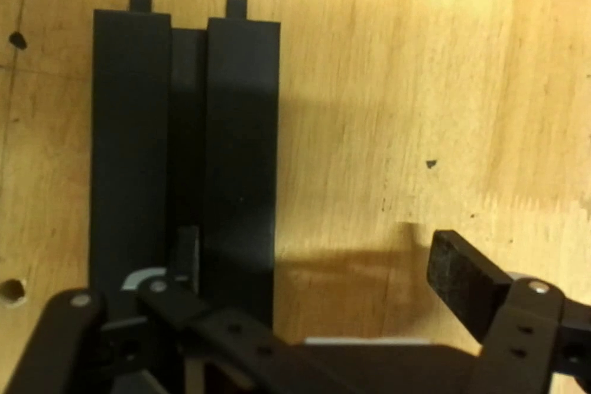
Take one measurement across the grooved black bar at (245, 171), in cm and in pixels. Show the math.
True size: about 2.5 cm
Endpoints: (205, 170), (276, 172)
Apparent size = sqrt((276 - 205)^2 + (172 - 170)^2) = 71 px
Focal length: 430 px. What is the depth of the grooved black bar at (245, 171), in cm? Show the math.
Depth = focal length * true size / apparent size = 430 * 2.5 / 71 = 15.1 cm
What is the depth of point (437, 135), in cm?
17.5
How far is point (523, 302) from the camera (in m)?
0.108
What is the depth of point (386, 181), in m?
0.173
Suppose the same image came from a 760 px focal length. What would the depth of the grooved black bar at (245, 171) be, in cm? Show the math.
Depth = focal length * true size / apparent size = 760 * 2.5 / 71 = 26.8 cm
